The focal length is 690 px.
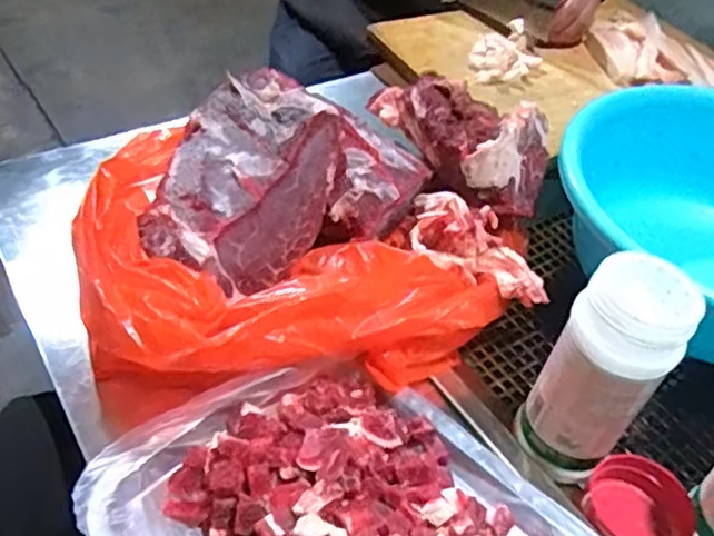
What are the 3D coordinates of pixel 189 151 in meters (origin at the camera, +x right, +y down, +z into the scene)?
(-0.127, -0.088, 0.519)

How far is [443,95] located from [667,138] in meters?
0.234

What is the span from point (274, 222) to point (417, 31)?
457 mm

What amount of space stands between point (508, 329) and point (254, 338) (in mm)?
228

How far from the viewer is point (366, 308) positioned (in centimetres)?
45.2

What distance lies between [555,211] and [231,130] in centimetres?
34.2

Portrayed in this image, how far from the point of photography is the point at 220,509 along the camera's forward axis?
38.3 centimetres

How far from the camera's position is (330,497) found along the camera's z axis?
14.57 inches

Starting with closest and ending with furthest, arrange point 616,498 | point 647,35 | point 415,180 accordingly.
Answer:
point 616,498 < point 415,180 < point 647,35

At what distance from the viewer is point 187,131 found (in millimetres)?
528

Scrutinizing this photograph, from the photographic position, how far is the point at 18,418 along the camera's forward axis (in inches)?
19.99

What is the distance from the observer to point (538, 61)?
79.1 cm

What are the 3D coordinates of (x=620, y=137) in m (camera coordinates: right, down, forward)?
(0.250, -0.124, 0.650)

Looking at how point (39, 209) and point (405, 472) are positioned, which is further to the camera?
point (39, 209)

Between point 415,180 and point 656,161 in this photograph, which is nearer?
point 415,180

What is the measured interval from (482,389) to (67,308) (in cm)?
36.8

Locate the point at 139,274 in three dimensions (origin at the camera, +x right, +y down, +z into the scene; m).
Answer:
(-0.137, 0.004, 0.431)

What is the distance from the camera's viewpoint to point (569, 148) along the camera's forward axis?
58.7 cm

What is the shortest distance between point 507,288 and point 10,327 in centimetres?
97.2

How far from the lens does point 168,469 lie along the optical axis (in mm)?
416

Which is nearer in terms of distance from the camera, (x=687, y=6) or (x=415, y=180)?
(x=415, y=180)

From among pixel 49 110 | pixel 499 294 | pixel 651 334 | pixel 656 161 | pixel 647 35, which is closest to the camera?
pixel 651 334

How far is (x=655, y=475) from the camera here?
45.2cm
